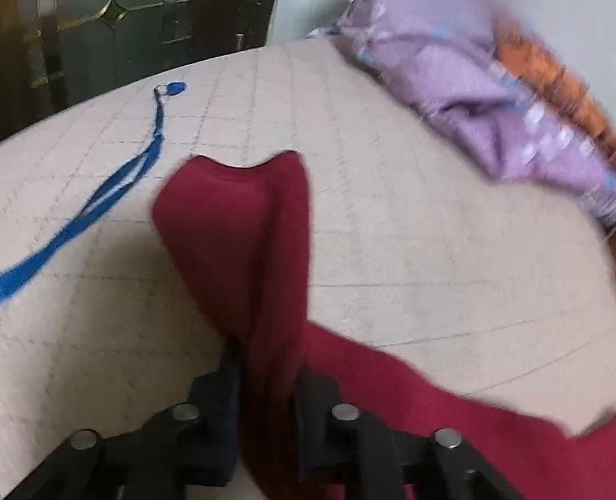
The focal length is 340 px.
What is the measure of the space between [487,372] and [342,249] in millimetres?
82

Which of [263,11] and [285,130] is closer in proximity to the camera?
[285,130]

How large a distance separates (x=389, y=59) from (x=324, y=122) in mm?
179

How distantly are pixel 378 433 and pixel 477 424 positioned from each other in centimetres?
6.5

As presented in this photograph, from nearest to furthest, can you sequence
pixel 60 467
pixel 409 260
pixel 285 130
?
pixel 60 467 < pixel 409 260 < pixel 285 130

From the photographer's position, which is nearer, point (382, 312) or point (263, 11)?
point (382, 312)

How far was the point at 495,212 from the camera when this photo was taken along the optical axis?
0.208 m

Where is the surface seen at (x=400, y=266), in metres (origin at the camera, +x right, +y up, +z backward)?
(0.040, -0.007, -0.140)

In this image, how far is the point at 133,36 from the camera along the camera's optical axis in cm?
45.9

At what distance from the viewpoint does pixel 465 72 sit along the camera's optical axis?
27.9 cm

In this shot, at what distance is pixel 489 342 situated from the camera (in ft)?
0.428

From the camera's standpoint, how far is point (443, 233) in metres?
0.167

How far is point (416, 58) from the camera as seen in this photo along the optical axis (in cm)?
28.7

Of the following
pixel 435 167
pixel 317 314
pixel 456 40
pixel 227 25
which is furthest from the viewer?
pixel 227 25

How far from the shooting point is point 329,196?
0.505 feet

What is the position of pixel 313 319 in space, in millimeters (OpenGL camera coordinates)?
(2, -23, -110)

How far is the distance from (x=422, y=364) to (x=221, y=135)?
14.1 centimetres

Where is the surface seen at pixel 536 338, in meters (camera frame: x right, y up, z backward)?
(0.125, -0.045, -0.145)

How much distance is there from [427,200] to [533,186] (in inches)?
7.58

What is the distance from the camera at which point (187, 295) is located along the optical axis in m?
0.108

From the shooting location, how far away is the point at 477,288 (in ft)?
0.492

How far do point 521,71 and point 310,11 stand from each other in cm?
57.0
